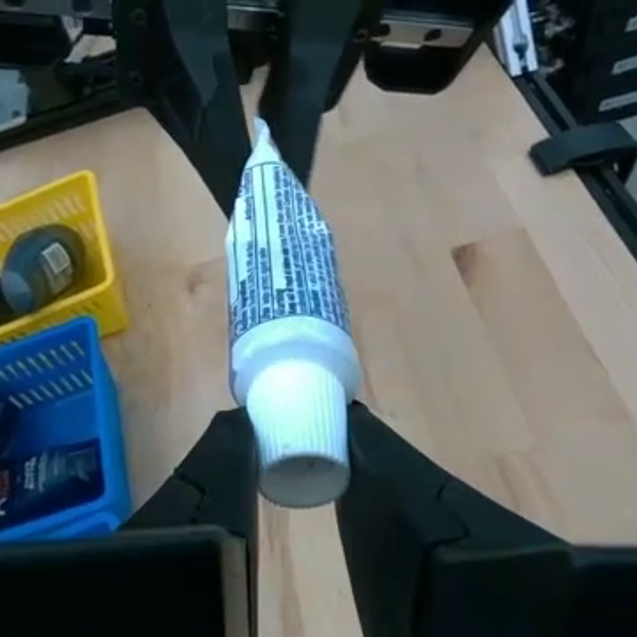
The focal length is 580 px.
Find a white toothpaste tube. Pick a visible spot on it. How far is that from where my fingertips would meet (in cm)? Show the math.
Where the fingertips would meet: at (296, 425), depth ≈ 11.0 cm
White toothpaste tube: at (296, 363), depth ≈ 9.7 cm
Ahead = object depth - fingertip depth = 9.7 - 11.0 = -1.3 cm
Right of the fingertips ≈ -0.1 cm
Down from the fingertips ≈ -1.3 cm
Total distance = √(ahead² + right² + down²) = √((-1.3)² + (-0.1)² + (-1.3)²) = 1.8 cm
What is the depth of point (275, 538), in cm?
28.8
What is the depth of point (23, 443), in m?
0.356
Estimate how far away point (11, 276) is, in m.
0.319
